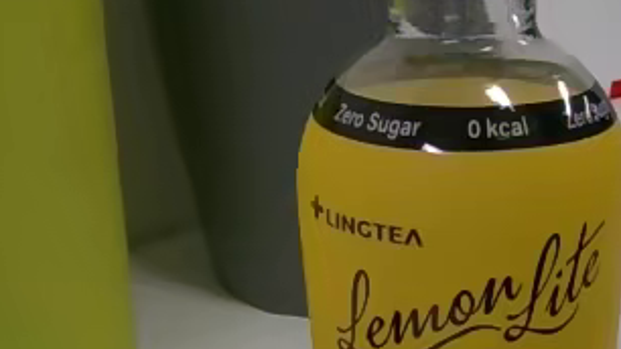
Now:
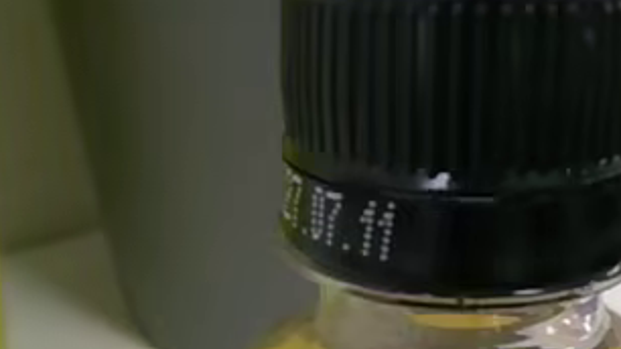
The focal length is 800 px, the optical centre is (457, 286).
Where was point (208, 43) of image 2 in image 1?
[275, 29]
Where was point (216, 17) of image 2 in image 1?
[281, 7]
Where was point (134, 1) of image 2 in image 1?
[219, 4]
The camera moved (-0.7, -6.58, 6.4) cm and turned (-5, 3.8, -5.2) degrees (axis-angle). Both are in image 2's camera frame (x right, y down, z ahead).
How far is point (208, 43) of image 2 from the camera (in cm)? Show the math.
Match in image 1: (275, 29)
Lens distortion: small
Corrected for the turn = (275, 29) rotated by (5, -3.8, 5.2) degrees = (240, -75)
Parallax in y = -75 - 43 = -118 px
Pixels from centre = -75 - 286 = -361 px
Depth = (focal length * move down - pixels from centre * move ahead) / parallax = (800 * (-6.58) - (-361) * 6.4) / (-118) = (-5264 - (-2310.4)) / (-118) = -2953.6 / (-118) = 25.0 cm
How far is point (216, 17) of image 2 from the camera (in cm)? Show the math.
Match in image 1: (281, 7)
Lens distortion: small
Corrected for the turn = (281, 7) rotated by (5, -3.8, 5.2) degrees = (248, -98)
Parallax in y = -98 - 17 = -115 px
Pixels from centre = -98 - 286 = -384 px
Depth = (focal length * move down - pixels from centre * move ahead) / parallax = (800 * (-6.58) - (-384) * 6.4) / (-115) = (-5264 - (-2457.6)) / (-115) = -2806.4 / (-115) = 24.4 cm
